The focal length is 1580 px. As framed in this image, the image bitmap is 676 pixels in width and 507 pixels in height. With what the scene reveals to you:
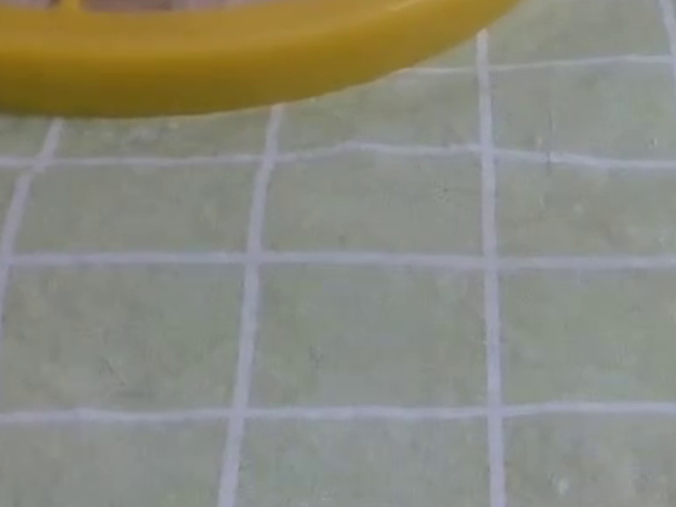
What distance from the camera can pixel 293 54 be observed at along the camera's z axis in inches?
14.82

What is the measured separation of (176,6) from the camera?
1.257ft

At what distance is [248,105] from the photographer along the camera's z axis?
0.38 m

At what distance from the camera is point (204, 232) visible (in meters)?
0.35

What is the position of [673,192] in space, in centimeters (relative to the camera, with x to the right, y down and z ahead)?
(7.4, -1.4, 34.8)

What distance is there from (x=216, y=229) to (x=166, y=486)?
0.07m

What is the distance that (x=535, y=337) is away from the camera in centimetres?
31.5

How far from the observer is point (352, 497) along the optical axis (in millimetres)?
285

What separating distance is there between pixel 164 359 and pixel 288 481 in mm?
42

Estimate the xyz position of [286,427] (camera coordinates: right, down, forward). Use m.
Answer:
(-0.010, 0.033, 0.300)

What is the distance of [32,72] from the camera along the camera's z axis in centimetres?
37.9

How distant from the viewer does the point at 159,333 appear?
0.32 metres

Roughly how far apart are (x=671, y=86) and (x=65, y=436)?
0.17 meters

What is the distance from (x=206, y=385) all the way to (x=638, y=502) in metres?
0.09

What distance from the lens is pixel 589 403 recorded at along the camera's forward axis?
0.980ft

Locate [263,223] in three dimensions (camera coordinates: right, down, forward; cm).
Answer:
(-1.5, -0.6, 34.7)
